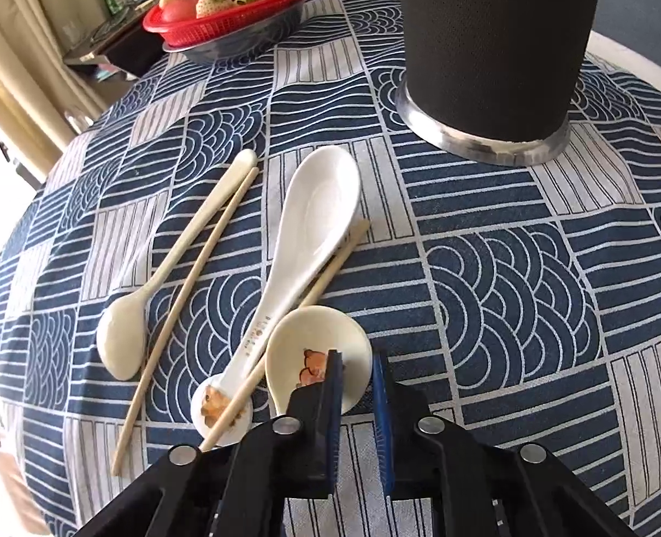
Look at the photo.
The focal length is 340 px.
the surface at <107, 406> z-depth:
144 millimetres
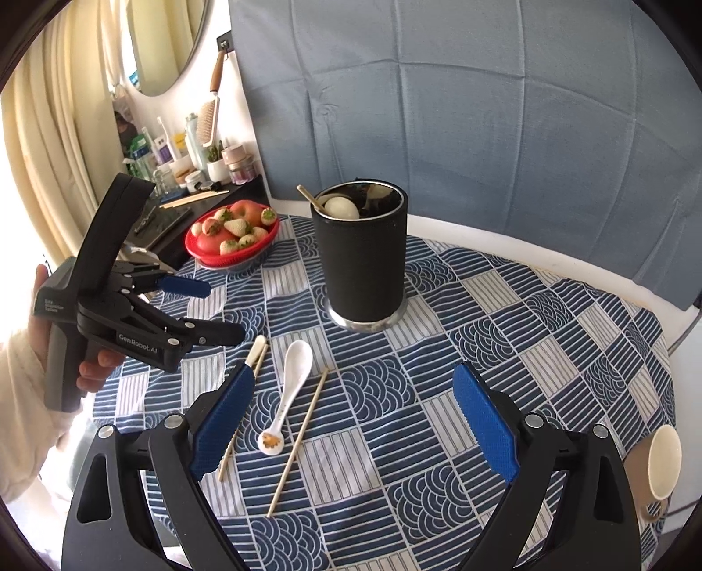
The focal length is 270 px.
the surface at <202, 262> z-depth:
422 millimetres
